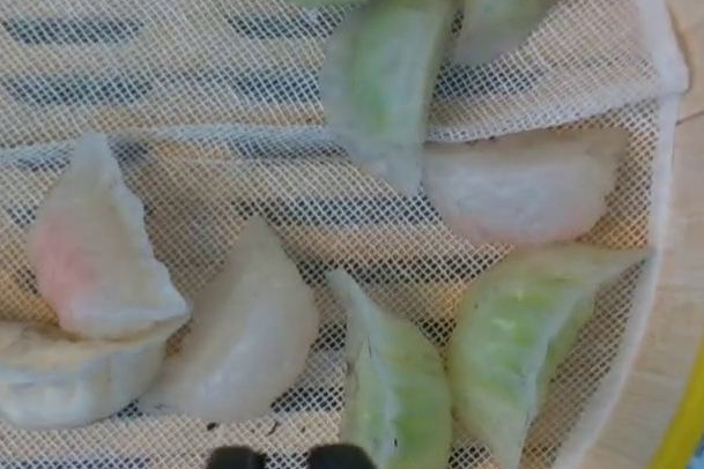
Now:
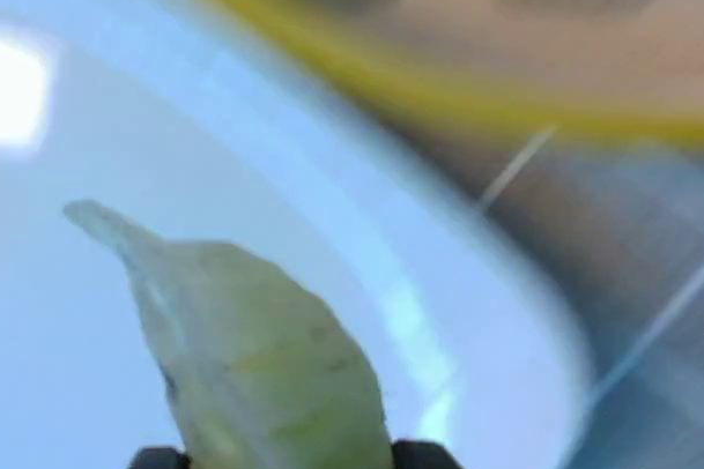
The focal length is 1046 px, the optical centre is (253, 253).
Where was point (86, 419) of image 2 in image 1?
out of view
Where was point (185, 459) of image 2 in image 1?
on the gripper
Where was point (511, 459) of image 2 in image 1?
out of view
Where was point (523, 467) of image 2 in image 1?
out of view
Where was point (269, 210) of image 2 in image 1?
out of view
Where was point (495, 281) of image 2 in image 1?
out of view
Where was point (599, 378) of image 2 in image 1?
out of view
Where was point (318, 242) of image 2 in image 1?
out of view
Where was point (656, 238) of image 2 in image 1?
out of view
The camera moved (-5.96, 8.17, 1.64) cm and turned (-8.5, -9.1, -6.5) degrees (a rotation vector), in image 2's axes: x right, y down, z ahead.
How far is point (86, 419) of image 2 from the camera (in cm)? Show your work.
Match in image 1: out of view, so can't triangulate
Depth ~ 26.5 cm
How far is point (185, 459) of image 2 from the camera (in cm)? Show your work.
Match in image 1: it moves with the camera, so can't triangulate
Depth ~ 10.9 cm
